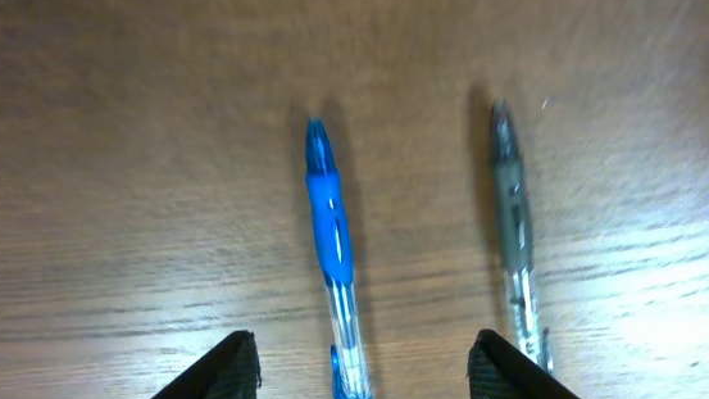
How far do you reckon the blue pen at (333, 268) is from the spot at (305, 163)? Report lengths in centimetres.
3.7

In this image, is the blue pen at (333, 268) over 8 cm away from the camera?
Yes

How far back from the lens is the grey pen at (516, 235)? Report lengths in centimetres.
13.7

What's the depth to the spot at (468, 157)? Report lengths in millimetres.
137

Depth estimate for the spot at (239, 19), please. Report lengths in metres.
0.128

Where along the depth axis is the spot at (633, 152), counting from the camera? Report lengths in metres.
0.133

